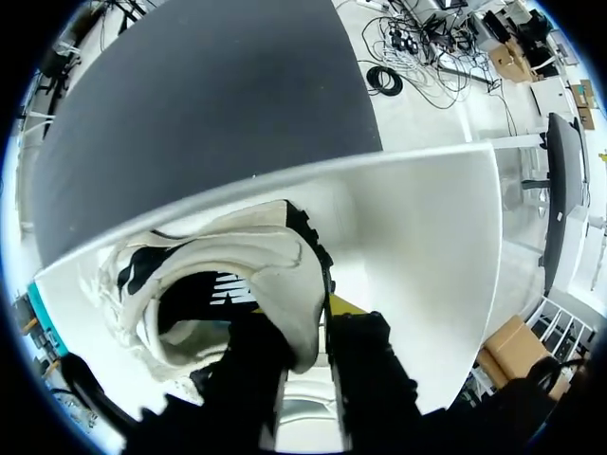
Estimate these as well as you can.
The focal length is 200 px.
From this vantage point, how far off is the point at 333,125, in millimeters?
161 mm.

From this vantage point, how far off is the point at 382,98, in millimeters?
853 mm.

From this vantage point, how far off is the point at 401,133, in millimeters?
895 mm.

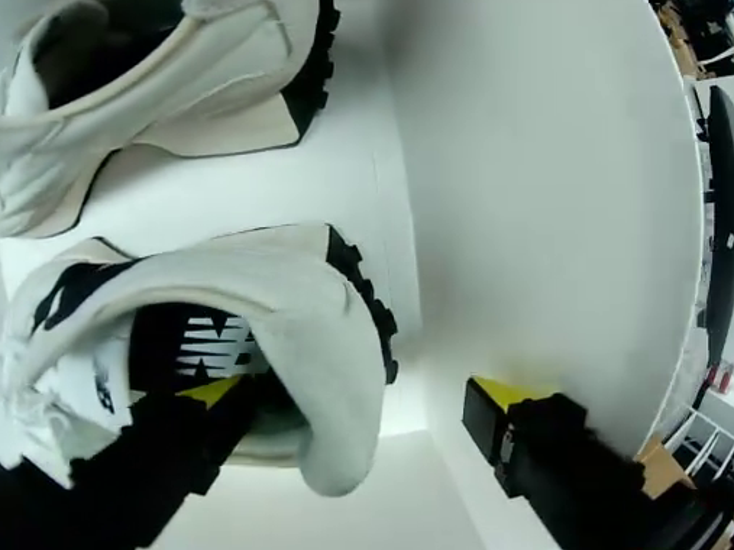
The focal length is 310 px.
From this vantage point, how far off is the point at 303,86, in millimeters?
122 mm.

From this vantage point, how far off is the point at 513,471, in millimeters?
65 mm.

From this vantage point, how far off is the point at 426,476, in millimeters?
150 mm.

